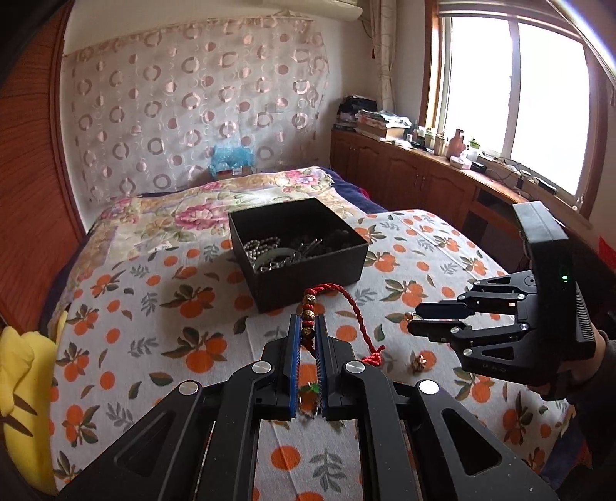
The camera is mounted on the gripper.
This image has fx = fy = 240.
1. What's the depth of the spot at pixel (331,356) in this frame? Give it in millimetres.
86 mm.
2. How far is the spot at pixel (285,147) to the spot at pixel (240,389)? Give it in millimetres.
2181 mm.
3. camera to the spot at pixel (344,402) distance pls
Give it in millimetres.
66 mm.
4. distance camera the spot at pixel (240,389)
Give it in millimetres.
65 mm.
